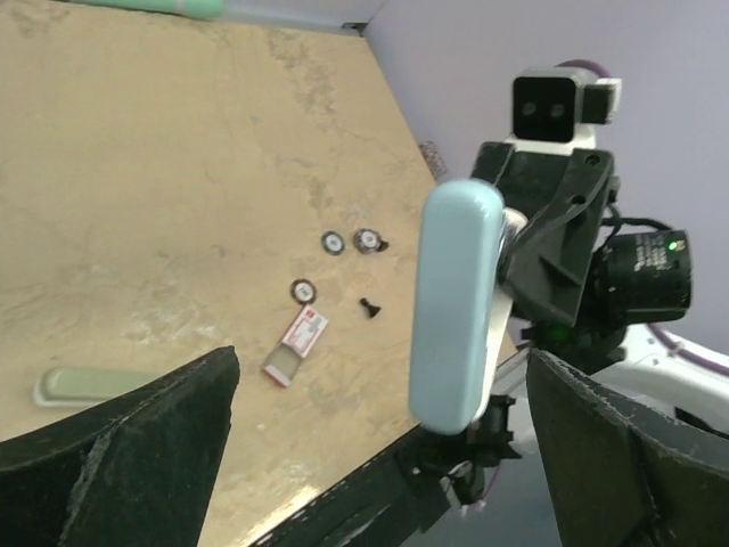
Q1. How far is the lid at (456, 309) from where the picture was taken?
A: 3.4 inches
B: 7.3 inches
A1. B

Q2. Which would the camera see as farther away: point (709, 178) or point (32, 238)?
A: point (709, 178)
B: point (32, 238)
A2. A

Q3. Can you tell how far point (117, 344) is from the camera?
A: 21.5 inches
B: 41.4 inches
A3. A

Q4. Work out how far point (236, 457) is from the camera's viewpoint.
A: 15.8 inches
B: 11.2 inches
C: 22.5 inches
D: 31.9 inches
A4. C

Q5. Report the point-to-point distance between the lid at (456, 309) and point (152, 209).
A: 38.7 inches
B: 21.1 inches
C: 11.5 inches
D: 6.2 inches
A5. B

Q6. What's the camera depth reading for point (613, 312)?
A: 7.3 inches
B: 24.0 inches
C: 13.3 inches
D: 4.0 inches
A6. C

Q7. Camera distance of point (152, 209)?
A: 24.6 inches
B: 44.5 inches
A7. A

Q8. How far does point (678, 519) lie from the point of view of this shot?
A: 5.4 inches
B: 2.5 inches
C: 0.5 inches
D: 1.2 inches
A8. B

